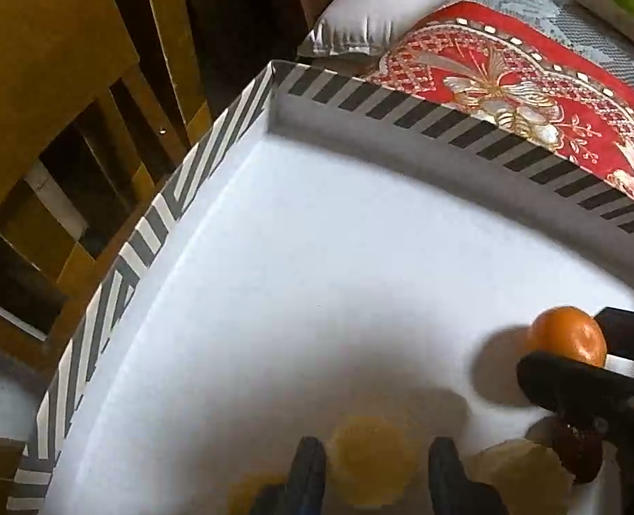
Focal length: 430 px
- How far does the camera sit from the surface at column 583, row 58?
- 259 millimetres
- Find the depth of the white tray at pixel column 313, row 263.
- 167 millimetres
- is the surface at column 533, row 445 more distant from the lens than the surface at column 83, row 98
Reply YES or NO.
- NO
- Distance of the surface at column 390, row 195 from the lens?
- 182 millimetres
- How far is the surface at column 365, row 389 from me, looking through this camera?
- 143 millimetres
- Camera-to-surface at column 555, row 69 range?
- 242 millimetres
